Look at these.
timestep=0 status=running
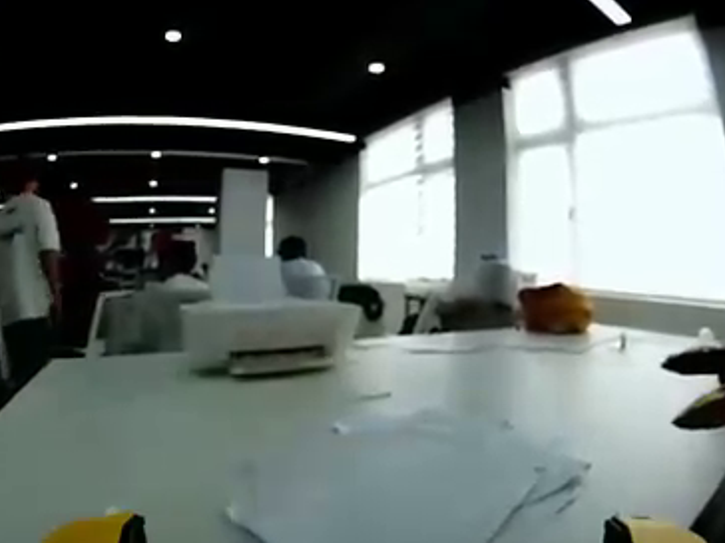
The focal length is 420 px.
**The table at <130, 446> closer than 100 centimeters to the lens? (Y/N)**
Y

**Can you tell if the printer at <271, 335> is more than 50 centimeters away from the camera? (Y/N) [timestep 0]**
Y

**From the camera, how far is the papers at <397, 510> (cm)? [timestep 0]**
The photo places the papers at <397, 510> at a depth of 35 centimeters.

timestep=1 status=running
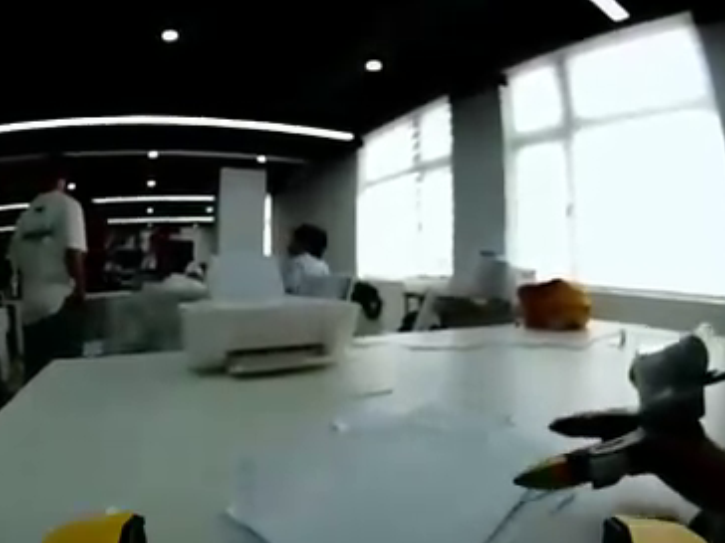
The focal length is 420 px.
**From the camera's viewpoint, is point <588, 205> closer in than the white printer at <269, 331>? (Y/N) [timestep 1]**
N

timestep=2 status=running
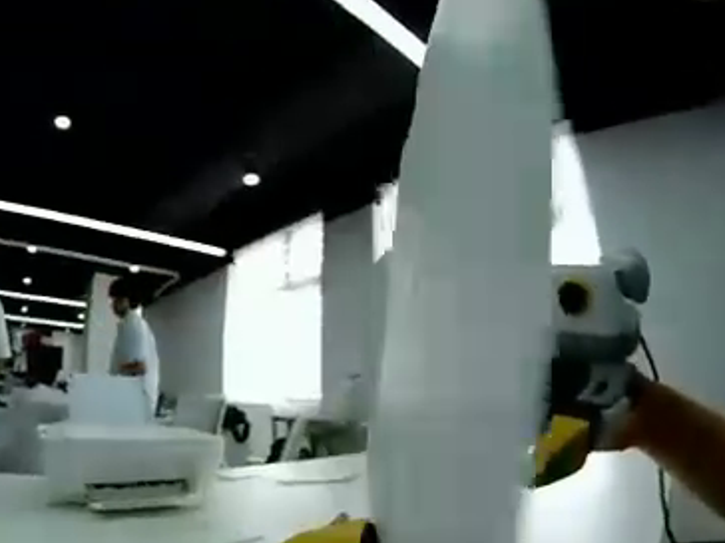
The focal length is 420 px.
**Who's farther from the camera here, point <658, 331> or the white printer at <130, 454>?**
Of point <658, 331> and the white printer at <130, 454>, the more remote from the camera is point <658, 331>.

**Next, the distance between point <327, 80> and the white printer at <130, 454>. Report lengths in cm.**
The straight-line distance between point <327, 80> and the white printer at <130, 454> is 247 centimeters.

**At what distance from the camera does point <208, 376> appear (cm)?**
Point <208, 376> appears at a camera distance of 494 centimeters.

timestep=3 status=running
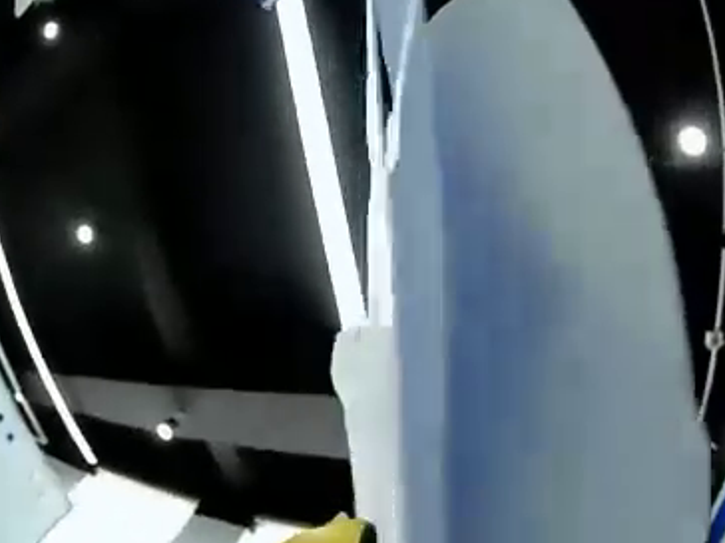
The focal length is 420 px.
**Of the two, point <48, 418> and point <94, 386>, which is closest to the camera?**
Of point <48, 418> and point <94, 386>, the shallower in depth is point <94, 386>.

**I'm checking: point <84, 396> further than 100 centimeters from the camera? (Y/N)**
Y

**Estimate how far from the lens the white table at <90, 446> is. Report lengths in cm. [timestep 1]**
The white table at <90, 446> is at a depth of 43 centimeters.

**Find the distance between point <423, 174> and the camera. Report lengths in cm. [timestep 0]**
Looking through the camera, point <423, 174> is about 411 centimeters away.

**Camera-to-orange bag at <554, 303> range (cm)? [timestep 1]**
The camera depth at the orange bag at <554, 303> is 161 centimeters.

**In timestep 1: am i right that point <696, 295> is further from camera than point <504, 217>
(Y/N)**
N

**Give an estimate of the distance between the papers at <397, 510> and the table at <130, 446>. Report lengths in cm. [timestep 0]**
The distance of the papers at <397, 510> from the table at <130, 446> is about 36 centimeters.

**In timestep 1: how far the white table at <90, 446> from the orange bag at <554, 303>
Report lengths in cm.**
The white table at <90, 446> and the orange bag at <554, 303> are 165 centimeters apart.

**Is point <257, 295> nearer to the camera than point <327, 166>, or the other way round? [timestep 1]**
In the depth comparison of point <327, 166> and point <257, 295>, the closer one is point <257, 295>.

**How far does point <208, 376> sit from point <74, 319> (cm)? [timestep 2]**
As the crow flies, point <74, 319> to point <208, 376> is 252 centimeters.

